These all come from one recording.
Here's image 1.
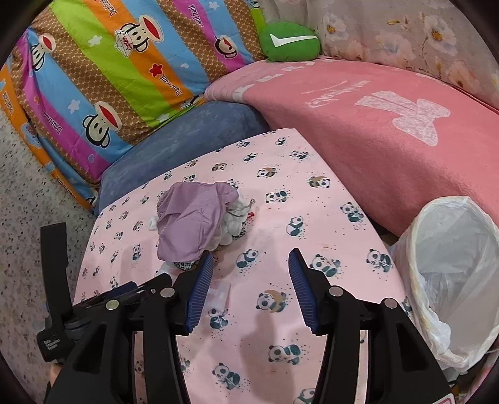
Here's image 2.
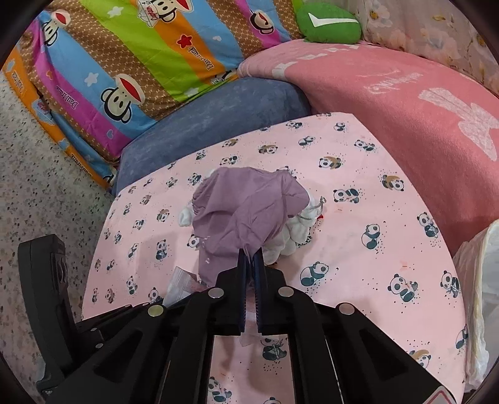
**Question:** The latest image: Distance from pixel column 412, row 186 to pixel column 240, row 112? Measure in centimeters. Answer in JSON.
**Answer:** {"result_cm": 50.7}

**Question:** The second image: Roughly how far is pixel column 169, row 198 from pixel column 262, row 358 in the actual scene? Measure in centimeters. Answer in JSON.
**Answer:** {"result_cm": 31.8}

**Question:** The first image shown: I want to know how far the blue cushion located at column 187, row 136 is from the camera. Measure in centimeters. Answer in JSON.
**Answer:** {"result_cm": 64.0}

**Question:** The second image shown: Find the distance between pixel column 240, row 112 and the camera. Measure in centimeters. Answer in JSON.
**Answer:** {"result_cm": 54.3}

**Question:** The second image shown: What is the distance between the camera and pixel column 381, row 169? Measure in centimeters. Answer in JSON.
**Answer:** {"result_cm": 23.1}

